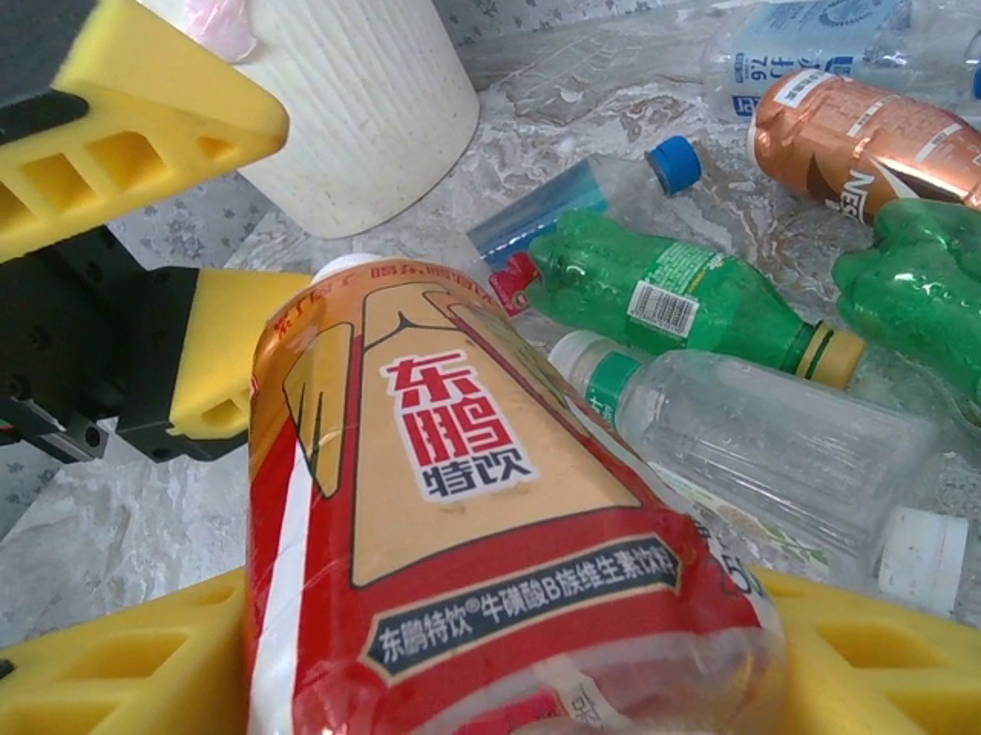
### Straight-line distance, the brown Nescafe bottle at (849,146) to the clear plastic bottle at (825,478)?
Approximately 16.4 cm

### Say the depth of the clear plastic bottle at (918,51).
Approximately 29.6 cm

